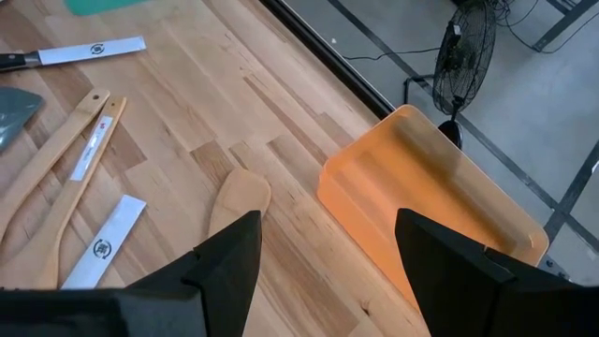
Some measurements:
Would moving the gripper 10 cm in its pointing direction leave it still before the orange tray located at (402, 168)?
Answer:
yes
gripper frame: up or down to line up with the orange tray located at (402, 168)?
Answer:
down
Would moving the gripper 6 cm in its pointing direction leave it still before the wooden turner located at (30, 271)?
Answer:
yes
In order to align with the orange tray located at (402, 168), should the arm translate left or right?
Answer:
right
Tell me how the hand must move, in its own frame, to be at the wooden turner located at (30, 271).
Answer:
left 272 mm, then down 135 mm, then forward 135 mm
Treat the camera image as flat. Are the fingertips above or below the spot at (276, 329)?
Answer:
above
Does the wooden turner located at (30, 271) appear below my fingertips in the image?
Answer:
yes
